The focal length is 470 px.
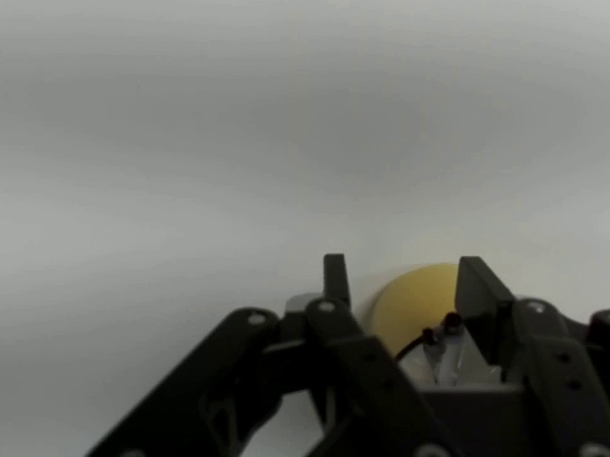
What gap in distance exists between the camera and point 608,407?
0.260 ft

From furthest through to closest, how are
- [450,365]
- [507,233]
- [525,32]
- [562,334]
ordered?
1. [507,233]
2. [525,32]
3. [450,365]
4. [562,334]

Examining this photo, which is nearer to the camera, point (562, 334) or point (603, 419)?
point (603, 419)

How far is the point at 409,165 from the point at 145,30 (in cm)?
15.6

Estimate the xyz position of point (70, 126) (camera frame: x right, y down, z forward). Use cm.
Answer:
(-12.8, -5.6, 25.9)

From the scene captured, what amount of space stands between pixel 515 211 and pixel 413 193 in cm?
5.8

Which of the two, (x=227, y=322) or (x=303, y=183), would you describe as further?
(x=303, y=183)

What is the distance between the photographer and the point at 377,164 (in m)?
0.256

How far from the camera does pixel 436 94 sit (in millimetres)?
245

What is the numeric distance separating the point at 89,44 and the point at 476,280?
22.5 cm

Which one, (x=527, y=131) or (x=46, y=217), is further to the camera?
(x=46, y=217)

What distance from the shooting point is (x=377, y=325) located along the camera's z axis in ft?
0.811

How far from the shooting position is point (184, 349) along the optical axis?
0.292 m

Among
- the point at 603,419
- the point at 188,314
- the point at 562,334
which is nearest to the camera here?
the point at 603,419

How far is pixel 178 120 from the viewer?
25.5cm

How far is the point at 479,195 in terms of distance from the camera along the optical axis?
0.847 feet

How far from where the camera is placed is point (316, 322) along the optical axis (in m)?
0.119

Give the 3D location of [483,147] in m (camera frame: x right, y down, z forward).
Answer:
(0.097, -0.044, 0.251)

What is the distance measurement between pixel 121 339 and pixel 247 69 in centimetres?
18.0

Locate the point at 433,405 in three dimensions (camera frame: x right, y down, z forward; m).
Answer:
(0.025, 0.035, 0.090)

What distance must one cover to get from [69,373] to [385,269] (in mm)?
210

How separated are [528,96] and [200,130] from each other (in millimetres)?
176

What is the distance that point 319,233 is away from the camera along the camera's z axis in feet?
0.880
